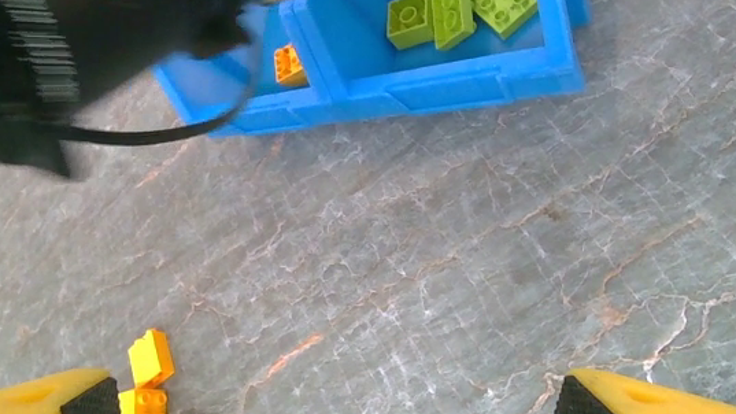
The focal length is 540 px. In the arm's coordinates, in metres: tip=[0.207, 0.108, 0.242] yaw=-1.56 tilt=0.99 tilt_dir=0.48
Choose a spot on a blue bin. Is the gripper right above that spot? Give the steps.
Blue bin: at (361, 78)
Spot straight below the gripper: (593, 402)
Offset right in the image ≈ -0.098 m
Offset up in the image ≈ 0.200 m
Image right, in the arm's axes = (cos(yaw), sin(yaw)) = (cos(-1.56), sin(-1.56)) = (0.011, -1.000)
Image up, in the arm's axes = (-sin(yaw), cos(yaw)) = (1.000, 0.011)
Move = offset right × image right + offset up × image up = -0.098 × (0.011, -1.000) + 0.200 × (1.000, 0.011) = (0.199, 0.100) m
New position = tip + move = (0.207, 0.108) + (0.199, 0.100) = (0.406, 0.208) m
Distance to move = √(0.199² + 0.100²) = 0.223 m
Lined up (within 0.02 m)? 0.223 ≥ 0.02, so no
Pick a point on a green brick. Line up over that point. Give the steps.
Green brick: at (503, 3)
Spot straight below the gripper: (593, 402)
Offset right in the image ≈ -0.010 m
Offset up in the image ≈ 0.254 m
Image right, in the arm's axes = (cos(yaw), sin(yaw)) = (cos(-1.56), sin(-1.56)) = (0.011, -1.000)
Image up, in the arm's axes = (-sin(yaw), cos(yaw)) = (1.000, 0.011)
Move = offset right × image right + offset up × image up = -0.010 × (0.011, -1.000) + 0.254 × (1.000, 0.011) = (0.254, 0.013) m
New position = tip + move = (0.207, 0.108) + (0.254, 0.013) = (0.461, 0.121) m
Distance to move = √(0.254² + 0.013²) = 0.254 m
Already lined up (within 0.02 m)? 0.254 ≥ 0.02, so no
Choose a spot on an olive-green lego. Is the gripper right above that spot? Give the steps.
Olive-green lego: at (409, 14)
Spot straight below the gripper: (593, 402)
Offset right in the image ≈ -0.077 m
Offset up in the image ≈ 0.270 m
Image right, in the arm's axes = (cos(yaw), sin(yaw)) = (cos(-1.56), sin(-1.56)) = (0.011, -1.000)
Image up, in the arm's axes = (-sin(yaw), cos(yaw)) = (1.000, 0.011)
Move = offset right × image right + offset up × image up = -0.077 × (0.011, -1.000) + 0.270 × (1.000, 0.011) = (0.269, 0.080) m
New position = tip + move = (0.207, 0.108) + (0.269, 0.080) = (0.476, 0.188) m
Distance to move = √(0.269² + 0.080²) = 0.281 m
Lined up (within 0.02 m)? 0.281 ≥ 0.02, so no
